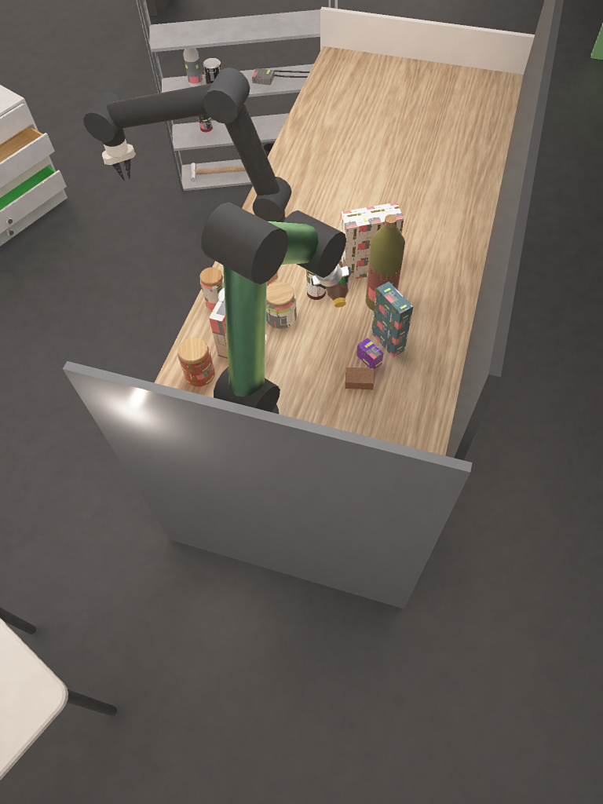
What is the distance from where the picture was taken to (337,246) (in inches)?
54.45

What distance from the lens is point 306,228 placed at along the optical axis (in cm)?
131.5

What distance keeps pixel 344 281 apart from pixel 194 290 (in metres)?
1.291

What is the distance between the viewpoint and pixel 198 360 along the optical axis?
1582 mm

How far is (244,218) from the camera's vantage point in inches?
43.79

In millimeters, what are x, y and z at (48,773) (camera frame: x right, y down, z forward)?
(-731, 1074, 1804)

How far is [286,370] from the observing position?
1.700 m

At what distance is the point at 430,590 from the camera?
2046 millimetres

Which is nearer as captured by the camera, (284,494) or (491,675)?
(284,494)

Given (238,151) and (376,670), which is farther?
(376,670)

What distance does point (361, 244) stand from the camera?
5.727 feet

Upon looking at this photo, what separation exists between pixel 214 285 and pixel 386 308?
0.480m

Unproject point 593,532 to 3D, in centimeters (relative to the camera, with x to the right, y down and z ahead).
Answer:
(99.7, 44.6, 213.1)

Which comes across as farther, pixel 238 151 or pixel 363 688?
pixel 363 688

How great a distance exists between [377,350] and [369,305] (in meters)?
0.194

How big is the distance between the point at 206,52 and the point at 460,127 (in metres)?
2.155

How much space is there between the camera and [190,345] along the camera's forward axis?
1601 millimetres

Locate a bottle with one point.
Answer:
(385, 258)
